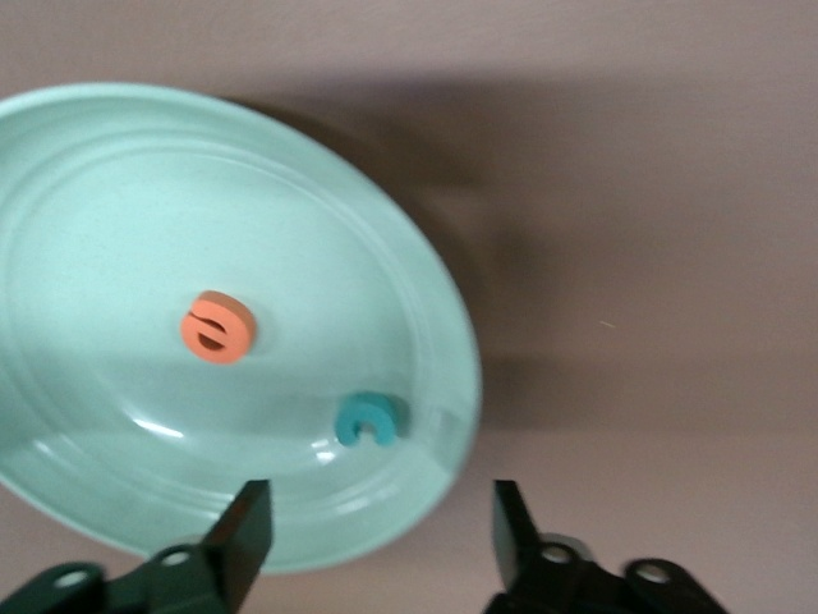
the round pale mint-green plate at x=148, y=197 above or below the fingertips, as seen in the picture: Above
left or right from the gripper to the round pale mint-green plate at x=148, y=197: Left
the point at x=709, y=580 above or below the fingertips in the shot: Below
